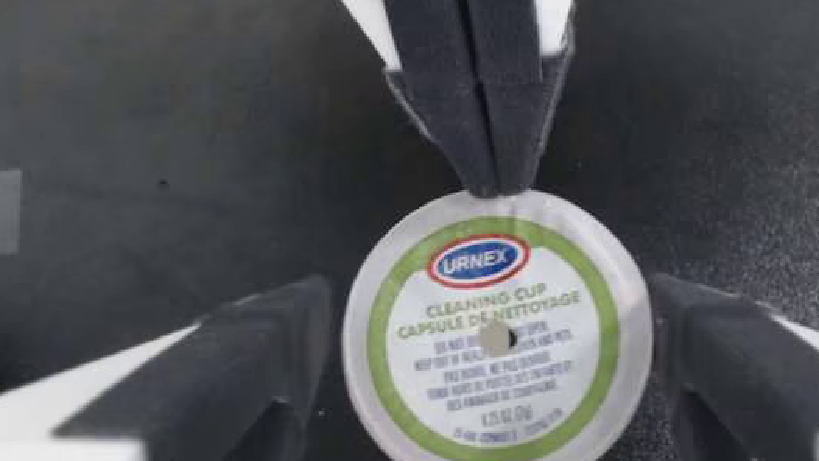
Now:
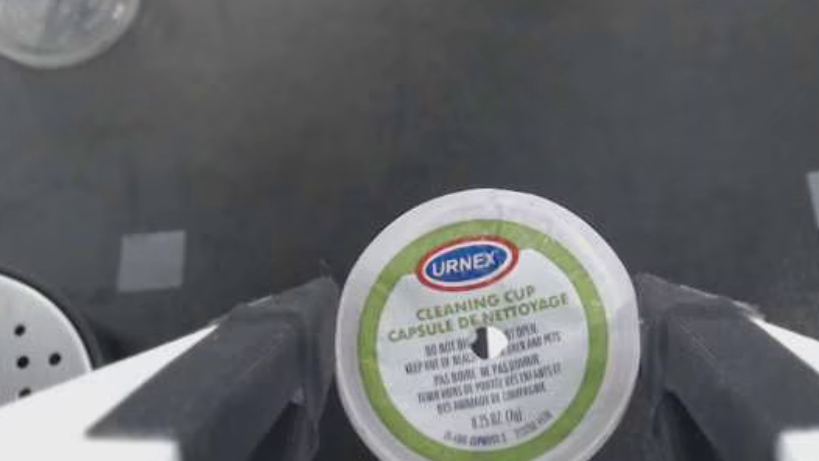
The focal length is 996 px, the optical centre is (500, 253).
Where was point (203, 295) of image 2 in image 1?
[49, 264]
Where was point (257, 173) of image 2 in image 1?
[123, 81]
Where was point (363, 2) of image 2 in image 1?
out of view
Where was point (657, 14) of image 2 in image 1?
out of view
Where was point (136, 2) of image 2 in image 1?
out of view
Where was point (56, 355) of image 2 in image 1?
out of view
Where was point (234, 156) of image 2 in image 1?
[88, 55]
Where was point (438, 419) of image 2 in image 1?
moved
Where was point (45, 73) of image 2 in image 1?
out of view
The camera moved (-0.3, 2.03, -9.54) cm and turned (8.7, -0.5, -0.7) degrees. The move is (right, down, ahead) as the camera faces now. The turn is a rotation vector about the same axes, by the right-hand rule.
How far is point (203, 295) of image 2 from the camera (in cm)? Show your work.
Match in image 1: (49, 264)
Lens distortion: small
Corrected for the turn = (49, 264) rotated by (-8.7, 0.5, 0.7) degrees = (53, 411)
Disparity in x = 53 - 203 = -150 px
Pixels from centre = 53 - 500 = -447 px
Depth = (focal length · move right - pixels from centre · move ahead) / disparity = (996 · (-0.3) - (-447) · (-9.54)) / (-150) = (-298.8 - 4264.38) / (-150) = -4563.18 / (-150) = 30.4 cm
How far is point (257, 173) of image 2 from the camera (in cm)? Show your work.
Match in image 1: (123, 81)
Lens distortion: small
Corrected for the turn = (123, 81) rotated by (-8.7, 0.5, 0.7) degrees = (140, 230)
Disparity in x = 140 - 257 = -117 px
Pixels from centre = 140 - 500 = -360 px
Depth = (focal length · move right - pixels from centre · move ahead) / disparity = (996 · (-0.3) - (-360) · (-9.54)) / (-117) = (-298.8 - 3434.4) / (-117) = -3733.2 / (-117) = 31.9 cm
